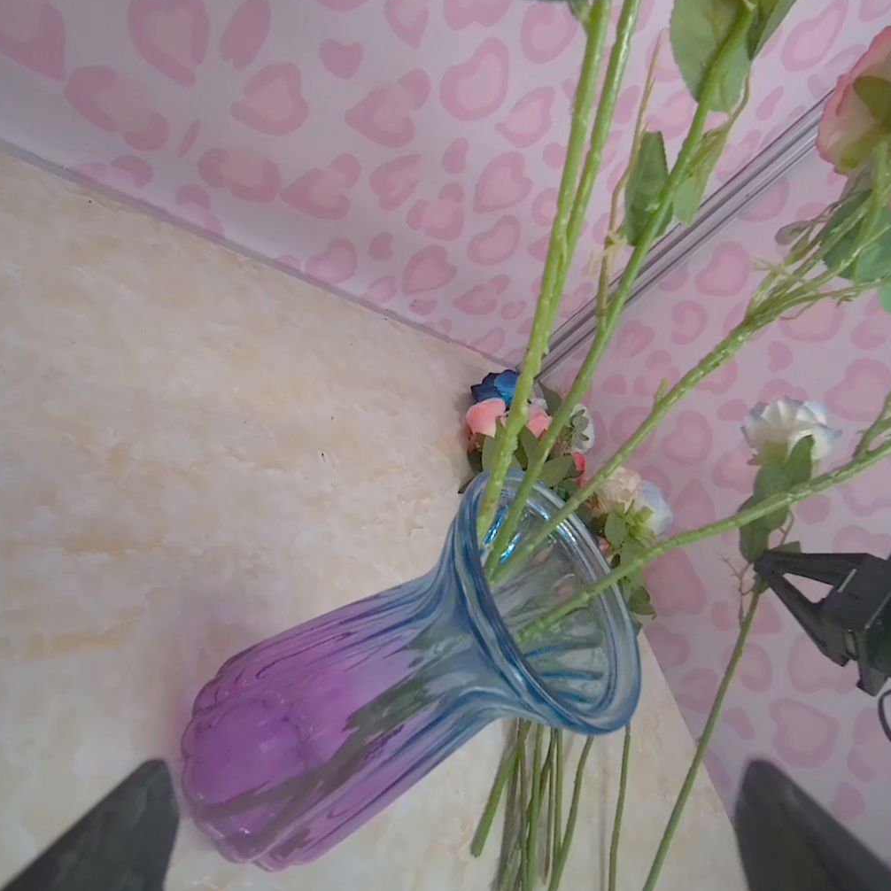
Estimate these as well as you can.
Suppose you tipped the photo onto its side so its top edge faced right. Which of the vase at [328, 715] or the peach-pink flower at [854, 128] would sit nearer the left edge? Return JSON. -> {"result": "the vase"}
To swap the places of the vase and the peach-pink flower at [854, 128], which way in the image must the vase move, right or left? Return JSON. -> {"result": "right"}
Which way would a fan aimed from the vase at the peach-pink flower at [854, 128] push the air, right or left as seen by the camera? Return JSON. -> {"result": "right"}
